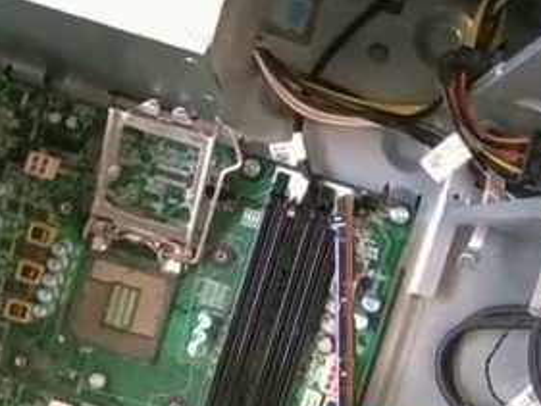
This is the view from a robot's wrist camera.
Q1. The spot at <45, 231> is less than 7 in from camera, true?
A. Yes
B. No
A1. B. No

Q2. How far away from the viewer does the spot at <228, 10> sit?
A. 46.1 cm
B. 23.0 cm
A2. B. 23.0 cm

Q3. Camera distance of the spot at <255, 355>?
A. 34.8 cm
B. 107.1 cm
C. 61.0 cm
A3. A. 34.8 cm

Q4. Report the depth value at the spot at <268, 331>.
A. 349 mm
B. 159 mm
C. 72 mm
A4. A. 349 mm

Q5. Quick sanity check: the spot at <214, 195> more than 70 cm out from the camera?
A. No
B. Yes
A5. A. No

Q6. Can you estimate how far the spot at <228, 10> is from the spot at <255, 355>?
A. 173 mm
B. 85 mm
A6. A. 173 mm

